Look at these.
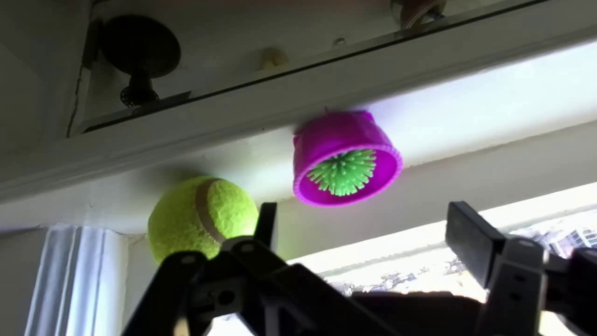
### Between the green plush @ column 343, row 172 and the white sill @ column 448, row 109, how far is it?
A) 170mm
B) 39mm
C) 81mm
C

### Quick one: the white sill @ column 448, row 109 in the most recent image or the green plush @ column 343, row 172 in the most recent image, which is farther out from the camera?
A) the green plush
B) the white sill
B

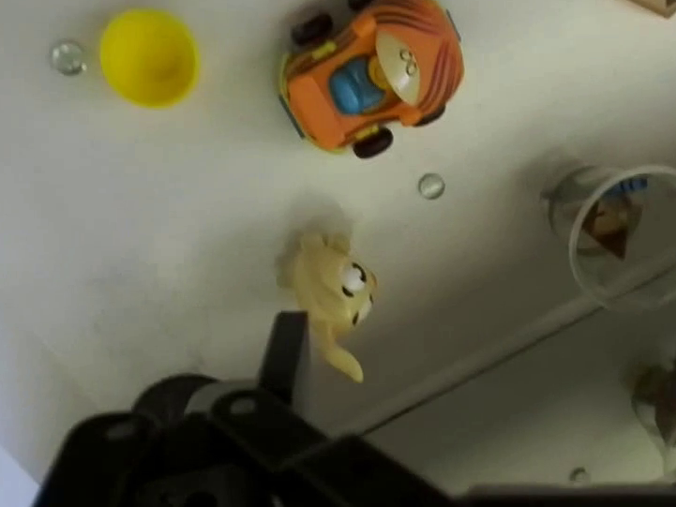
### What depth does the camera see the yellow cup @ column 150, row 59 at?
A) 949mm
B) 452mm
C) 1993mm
B

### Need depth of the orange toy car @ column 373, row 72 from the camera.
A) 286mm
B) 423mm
B

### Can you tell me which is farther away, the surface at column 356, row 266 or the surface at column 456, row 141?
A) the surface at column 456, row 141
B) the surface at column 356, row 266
A

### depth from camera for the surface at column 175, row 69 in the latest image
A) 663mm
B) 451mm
B

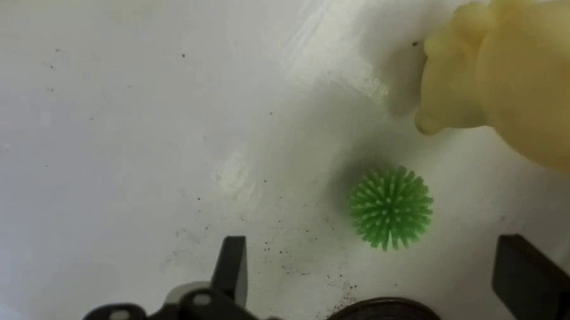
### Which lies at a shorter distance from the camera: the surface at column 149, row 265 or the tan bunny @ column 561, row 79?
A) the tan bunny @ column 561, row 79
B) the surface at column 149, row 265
A

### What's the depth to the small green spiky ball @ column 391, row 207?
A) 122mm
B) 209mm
B

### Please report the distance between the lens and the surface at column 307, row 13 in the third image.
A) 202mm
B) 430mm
A

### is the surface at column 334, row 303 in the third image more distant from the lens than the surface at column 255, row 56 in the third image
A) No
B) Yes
B

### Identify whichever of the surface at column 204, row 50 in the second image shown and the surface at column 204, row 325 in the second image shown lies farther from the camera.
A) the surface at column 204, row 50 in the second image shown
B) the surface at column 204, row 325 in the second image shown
B

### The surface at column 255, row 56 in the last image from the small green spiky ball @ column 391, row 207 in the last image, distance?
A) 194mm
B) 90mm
B

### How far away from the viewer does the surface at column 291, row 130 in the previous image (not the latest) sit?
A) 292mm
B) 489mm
B

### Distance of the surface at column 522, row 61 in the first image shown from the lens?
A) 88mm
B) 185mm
B

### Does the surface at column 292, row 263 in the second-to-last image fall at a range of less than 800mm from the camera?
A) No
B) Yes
B

